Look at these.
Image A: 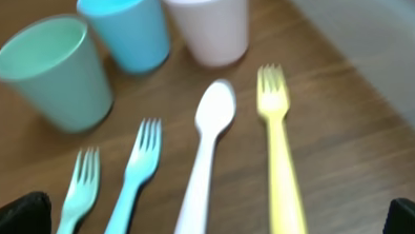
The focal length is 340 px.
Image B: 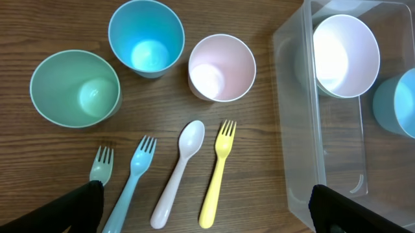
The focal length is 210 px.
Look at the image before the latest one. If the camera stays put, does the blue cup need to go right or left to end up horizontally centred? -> Right.
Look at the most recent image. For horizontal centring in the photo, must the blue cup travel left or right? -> Left.
